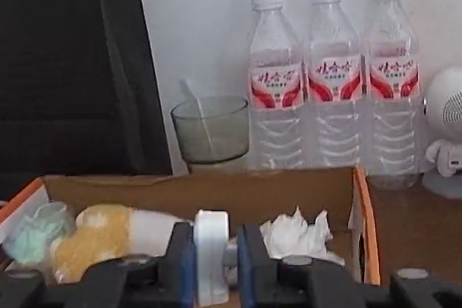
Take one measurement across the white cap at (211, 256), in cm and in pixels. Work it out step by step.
True size: about 2.4 cm
Opposite edges: (211, 210), (211, 304)
Size in pixels = 304 - 210 = 94 px
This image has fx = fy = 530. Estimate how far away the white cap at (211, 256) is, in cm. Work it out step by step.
Distance = focal length * true size / size in pixels = 530 * 2.4 / 94 = 13.5 cm
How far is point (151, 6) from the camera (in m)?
0.608
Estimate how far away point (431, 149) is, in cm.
55.0
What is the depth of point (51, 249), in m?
0.437
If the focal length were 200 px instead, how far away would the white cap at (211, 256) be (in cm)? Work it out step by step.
Distance = focal length * true size / size in pixels = 200 * 2.4 / 94 = 5.1 cm
